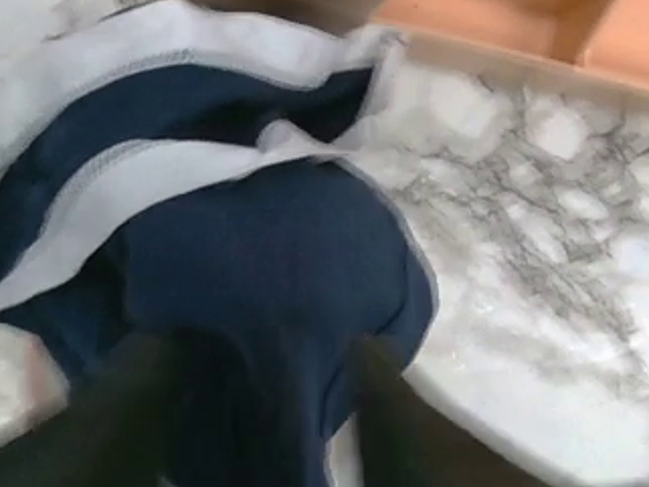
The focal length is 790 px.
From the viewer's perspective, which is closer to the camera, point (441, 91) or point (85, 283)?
point (85, 283)

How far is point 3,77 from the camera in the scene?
0.972 ft

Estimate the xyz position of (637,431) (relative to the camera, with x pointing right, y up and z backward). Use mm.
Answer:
(136, -82, -347)

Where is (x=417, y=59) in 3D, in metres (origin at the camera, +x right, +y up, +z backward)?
(0.037, 0.074, -0.321)

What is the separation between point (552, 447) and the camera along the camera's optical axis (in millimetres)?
89

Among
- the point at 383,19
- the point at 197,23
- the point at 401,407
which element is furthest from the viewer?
the point at 383,19

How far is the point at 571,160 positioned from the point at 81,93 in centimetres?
23.4

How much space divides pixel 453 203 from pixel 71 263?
0.21 metres

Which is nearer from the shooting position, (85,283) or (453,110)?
(85,283)

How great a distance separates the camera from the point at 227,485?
0.481 feet

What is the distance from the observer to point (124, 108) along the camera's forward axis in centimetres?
16.0

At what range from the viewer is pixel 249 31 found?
172 millimetres

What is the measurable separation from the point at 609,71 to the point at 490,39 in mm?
48

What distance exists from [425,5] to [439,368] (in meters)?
0.22

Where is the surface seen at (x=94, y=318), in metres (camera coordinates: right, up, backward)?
(-0.044, -0.014, -0.149)

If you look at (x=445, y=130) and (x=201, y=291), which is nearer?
(x=201, y=291)

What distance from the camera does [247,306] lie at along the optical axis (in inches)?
5.67

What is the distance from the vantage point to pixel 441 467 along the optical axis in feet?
0.30

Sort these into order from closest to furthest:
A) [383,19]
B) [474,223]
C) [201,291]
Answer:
[201,291], [383,19], [474,223]

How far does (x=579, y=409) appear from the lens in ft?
1.12

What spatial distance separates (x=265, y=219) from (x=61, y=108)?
0.160 ft

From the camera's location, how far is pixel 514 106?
1.086ft
